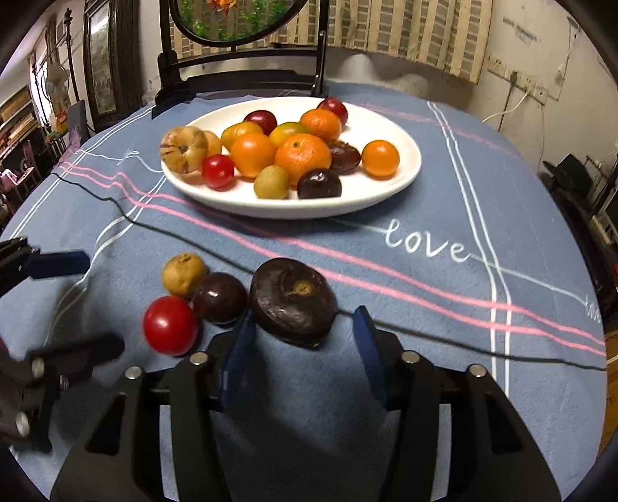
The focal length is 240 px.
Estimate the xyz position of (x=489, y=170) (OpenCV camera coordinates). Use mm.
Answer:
(241, -106, 229)

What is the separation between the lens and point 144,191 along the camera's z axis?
0.649ft

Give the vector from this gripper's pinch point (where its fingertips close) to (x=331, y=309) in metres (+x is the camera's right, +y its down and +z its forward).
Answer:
(0.011, -0.009, -0.018)

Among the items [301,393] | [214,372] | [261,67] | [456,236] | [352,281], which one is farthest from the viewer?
[261,67]

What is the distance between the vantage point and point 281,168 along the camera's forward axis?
0.16m

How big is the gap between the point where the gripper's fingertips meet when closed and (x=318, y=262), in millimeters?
35

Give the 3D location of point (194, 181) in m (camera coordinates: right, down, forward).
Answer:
(-0.093, -0.059, 0.176)

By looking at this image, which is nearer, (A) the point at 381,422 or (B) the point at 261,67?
(A) the point at 381,422

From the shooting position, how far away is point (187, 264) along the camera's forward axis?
12.3 centimetres

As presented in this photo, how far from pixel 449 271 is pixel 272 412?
0.14m

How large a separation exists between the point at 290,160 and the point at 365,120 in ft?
0.53

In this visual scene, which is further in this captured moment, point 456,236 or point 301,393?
point 456,236

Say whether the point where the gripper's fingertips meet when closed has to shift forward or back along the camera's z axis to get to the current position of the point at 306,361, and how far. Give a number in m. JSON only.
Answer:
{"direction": "back", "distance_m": 0.019}

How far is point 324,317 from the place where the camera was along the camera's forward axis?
106mm

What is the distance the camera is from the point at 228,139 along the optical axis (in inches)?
7.70

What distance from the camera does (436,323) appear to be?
0.389 ft

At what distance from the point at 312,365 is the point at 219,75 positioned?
51.3 centimetres

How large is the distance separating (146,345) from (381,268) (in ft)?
0.50

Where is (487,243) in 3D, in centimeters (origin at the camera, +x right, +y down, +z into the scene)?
(15.1, -0.7, 15.6)

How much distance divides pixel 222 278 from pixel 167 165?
0.11 meters

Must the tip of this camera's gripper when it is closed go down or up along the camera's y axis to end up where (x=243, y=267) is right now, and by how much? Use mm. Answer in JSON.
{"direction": "up", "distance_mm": 27}

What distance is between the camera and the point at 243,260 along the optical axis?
0.482 ft

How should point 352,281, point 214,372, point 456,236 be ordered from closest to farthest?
point 214,372
point 352,281
point 456,236

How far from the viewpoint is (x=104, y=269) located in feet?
0.45

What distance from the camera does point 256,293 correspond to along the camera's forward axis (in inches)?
4.32

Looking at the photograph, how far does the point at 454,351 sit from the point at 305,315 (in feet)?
0.29

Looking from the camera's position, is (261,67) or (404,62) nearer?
(404,62)
